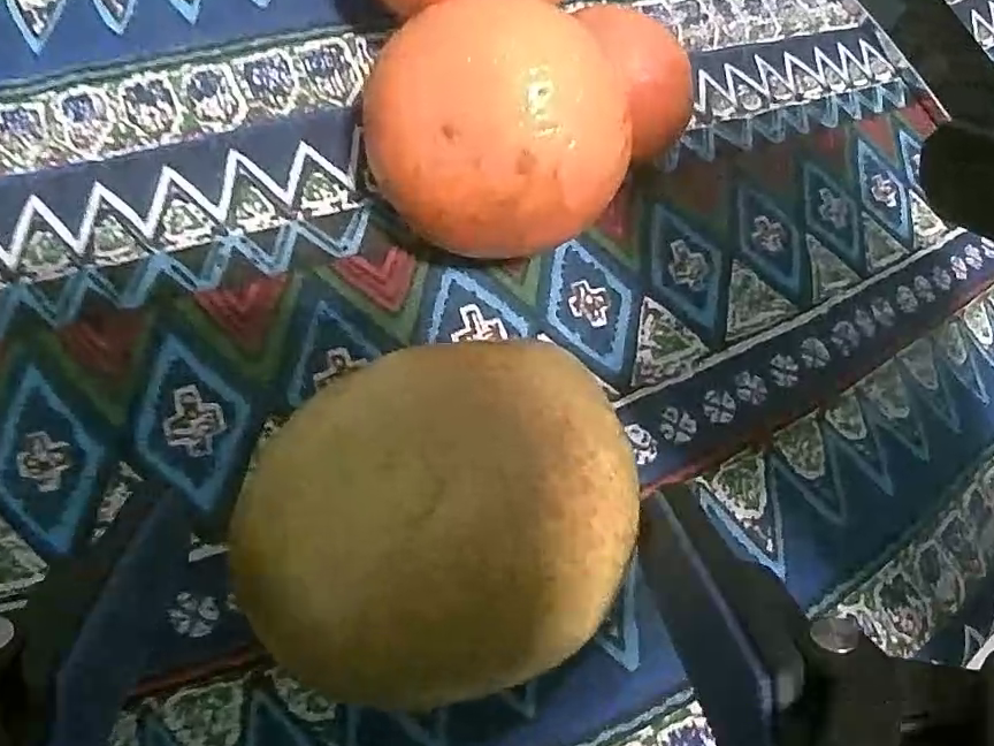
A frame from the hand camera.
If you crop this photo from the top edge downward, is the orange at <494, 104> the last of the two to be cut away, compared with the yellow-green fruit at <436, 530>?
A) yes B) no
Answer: B
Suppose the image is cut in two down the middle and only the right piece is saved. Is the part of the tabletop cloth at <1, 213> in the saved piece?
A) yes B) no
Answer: B
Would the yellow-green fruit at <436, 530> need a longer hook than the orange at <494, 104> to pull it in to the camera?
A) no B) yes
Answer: A
